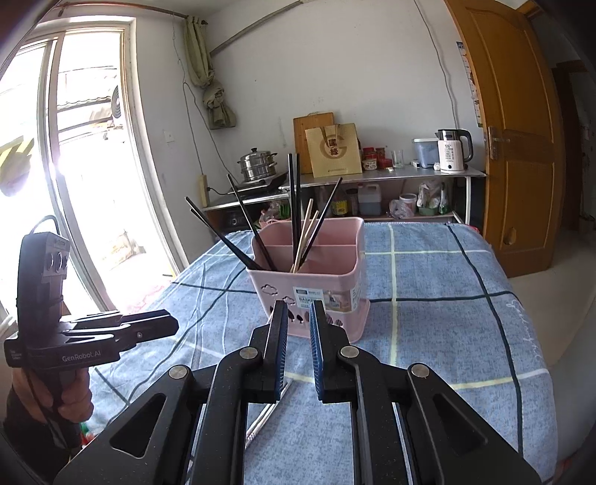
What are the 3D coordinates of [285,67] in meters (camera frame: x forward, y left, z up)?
(1.314, 0.083, 1.364)

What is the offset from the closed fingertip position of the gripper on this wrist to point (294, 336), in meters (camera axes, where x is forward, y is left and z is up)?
(0.186, 0.003, -0.087)

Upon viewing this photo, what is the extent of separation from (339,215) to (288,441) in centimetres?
152.4

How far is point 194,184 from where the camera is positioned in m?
1.468

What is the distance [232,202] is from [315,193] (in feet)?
1.857

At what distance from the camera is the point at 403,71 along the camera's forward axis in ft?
3.494

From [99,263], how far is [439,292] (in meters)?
4.122

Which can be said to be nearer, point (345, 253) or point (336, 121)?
point (345, 253)

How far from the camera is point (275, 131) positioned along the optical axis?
1.598 meters

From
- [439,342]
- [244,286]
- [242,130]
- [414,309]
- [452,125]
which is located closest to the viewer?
[439,342]

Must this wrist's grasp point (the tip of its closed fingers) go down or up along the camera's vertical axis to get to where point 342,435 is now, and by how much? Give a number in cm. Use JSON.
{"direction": "down", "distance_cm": 14.6}

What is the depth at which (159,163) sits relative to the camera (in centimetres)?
120.4

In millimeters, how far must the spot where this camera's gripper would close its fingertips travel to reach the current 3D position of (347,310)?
149

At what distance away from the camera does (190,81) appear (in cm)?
125.8

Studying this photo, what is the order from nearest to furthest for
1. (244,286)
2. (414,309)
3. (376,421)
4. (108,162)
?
1. (376,421)
2. (414,309)
3. (244,286)
4. (108,162)

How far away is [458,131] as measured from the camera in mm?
830

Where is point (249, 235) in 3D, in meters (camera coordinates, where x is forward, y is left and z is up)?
(0.719, 0.149, 0.049)

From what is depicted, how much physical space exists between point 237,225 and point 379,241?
1306 mm

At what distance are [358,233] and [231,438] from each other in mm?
241

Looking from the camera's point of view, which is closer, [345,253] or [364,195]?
[345,253]

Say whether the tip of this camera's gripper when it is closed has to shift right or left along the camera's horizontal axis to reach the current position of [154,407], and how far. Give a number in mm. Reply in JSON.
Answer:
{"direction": "left", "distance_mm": 46}

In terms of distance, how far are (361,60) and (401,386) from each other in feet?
5.816

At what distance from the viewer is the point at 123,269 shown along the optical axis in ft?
9.130

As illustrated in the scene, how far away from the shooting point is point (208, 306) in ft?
1.380

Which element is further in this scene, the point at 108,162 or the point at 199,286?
the point at 108,162

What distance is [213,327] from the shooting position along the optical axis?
35.4cm

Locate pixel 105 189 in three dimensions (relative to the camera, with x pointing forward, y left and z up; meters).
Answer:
(2.620, 3.044, 0.976)
